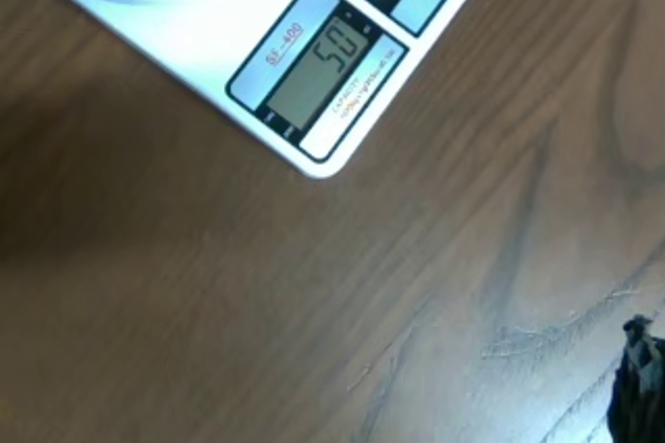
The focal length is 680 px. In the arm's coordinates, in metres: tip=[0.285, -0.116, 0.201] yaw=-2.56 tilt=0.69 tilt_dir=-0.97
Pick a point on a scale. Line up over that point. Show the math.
Scale: pixel (289, 9)
Spot straight below the gripper: (306, 320)
Error right in the image ≈ -0.008 m
Error up in the image ≈ 0.136 m
Image right, in the arm's axes = (cos(yaw), sin(yaw)) = (cos(-2.56), sin(-2.56)) = (-0.836, -0.549)
Image up, in the arm's axes = (-sin(yaw), cos(yaw)) = (0.549, -0.836)
Move = error right · image right + error up · image up = -0.008 · (-0.836, -0.549) + 0.136 · (0.549, -0.836) = (0.081, -0.109) m
Goal = tip + move = (0.285, -0.116) + (0.081, -0.109) = (0.366, -0.225) m
Distance to move = √(0.081² + (-0.109)²) = 0.136 m
Lined up already (within 0.02 m)? 0.136 ≥ 0.02, so no
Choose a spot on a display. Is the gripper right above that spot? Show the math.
Display: pixel (335, 50)
Spot straight below the gripper: (306, 320)
Error right in the image ≈ 0.013 m
Error up in the image ≈ 0.117 m
Image right, in the arm's axes = (cos(yaw), sin(yaw)) = (cos(-2.56), sin(-2.56)) = (-0.836, -0.549)
Image up, in the arm's axes = (-sin(yaw), cos(yaw)) = (0.549, -0.836)
Move = error right · image right + error up · image up = 0.013 · (-0.836, -0.549) + 0.117 · (0.549, -0.836) = (0.053, -0.105) m
Goal = tip + move = (0.285, -0.116) + (0.053, -0.105) = (0.338, -0.221) m
Distance to move = √(0.053² + (-0.105)²) = 0.118 m
Lined up (within 0.02 m)? 0.118 ≥ 0.02, so no
